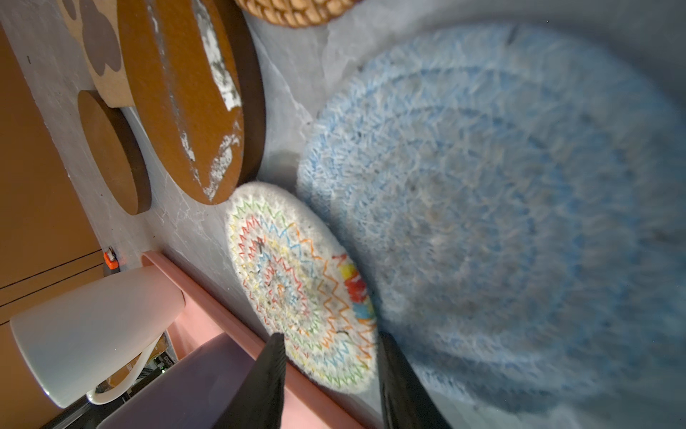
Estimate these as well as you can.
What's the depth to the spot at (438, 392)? about 9.8 cm
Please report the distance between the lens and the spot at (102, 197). about 35.5 cm
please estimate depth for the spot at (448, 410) about 9.8 cm
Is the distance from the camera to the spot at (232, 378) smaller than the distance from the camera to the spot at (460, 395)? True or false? false
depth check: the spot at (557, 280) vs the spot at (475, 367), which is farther the spot at (475, 367)
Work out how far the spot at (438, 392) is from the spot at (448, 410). about 0.8 cm
